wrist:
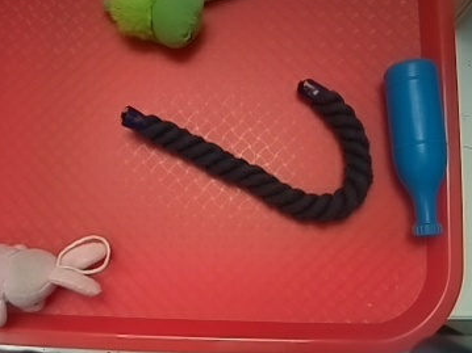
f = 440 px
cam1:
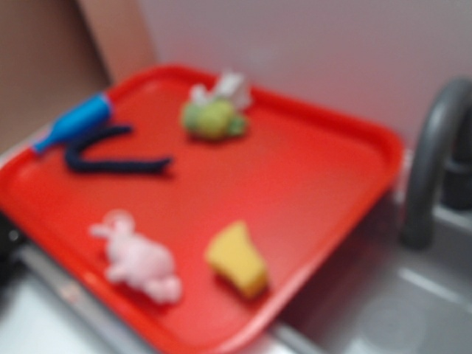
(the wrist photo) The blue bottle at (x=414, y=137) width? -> 33 mm
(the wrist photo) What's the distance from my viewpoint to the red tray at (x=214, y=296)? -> 287 mm
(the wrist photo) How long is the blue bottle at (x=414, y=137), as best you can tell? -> 114 mm
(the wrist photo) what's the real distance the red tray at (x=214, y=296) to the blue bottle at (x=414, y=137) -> 163 mm
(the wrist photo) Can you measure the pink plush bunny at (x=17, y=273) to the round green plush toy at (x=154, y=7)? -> 189 mm
